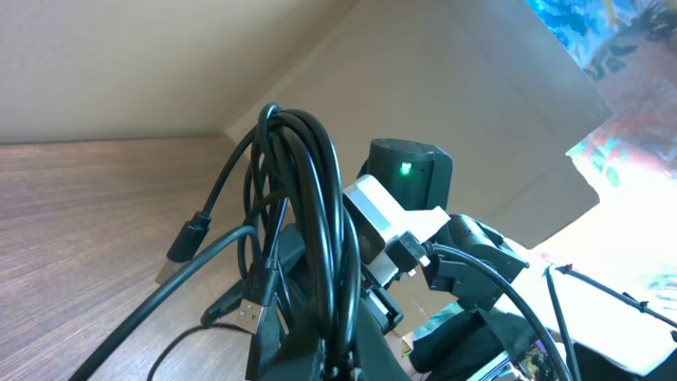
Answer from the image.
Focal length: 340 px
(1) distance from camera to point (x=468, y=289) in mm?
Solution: 291 mm
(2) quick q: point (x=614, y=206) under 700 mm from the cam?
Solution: nope
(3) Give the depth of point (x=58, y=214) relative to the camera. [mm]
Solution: 421 mm
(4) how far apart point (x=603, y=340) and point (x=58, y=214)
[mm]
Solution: 620 mm
